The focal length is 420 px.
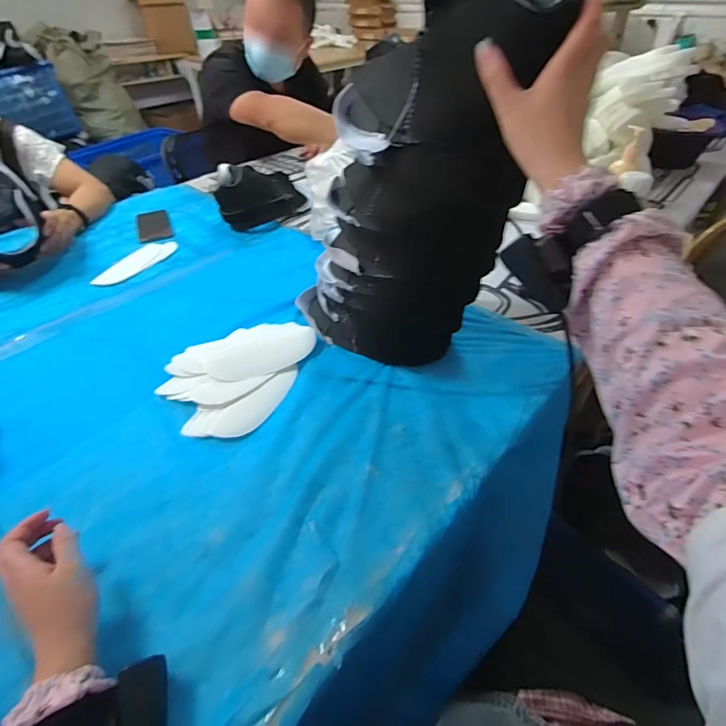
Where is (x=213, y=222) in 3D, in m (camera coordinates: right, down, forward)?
(-0.376, -0.353, 1.062)

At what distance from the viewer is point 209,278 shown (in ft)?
2.754

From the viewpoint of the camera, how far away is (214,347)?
0.672m

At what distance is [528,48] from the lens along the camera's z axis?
349 mm

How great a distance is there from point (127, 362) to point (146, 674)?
449 mm

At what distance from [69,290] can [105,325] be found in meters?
0.199

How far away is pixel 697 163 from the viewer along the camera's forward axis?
1.261 m

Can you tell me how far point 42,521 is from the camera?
1.353 ft

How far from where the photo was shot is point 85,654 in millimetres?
345

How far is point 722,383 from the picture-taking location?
253 millimetres

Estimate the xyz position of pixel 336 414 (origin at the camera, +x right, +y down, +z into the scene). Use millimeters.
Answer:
(-36, 71, 586)

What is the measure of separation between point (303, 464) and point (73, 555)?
242 millimetres

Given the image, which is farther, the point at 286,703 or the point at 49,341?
the point at 49,341

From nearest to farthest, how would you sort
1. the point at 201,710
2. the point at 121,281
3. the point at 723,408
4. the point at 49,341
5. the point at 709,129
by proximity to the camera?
the point at 723,408, the point at 201,710, the point at 49,341, the point at 121,281, the point at 709,129

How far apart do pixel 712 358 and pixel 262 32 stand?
1.336 meters

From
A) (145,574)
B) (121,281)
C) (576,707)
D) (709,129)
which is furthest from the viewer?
(709,129)

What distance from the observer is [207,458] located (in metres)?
0.540

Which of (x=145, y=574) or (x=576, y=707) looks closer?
(x=145, y=574)

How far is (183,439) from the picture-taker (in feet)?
1.844

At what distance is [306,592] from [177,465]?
9.29 inches

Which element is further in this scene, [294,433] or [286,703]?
[294,433]

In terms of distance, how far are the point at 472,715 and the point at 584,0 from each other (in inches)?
25.88

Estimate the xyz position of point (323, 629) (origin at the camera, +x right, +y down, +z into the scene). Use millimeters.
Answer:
(-36, 247, 392)
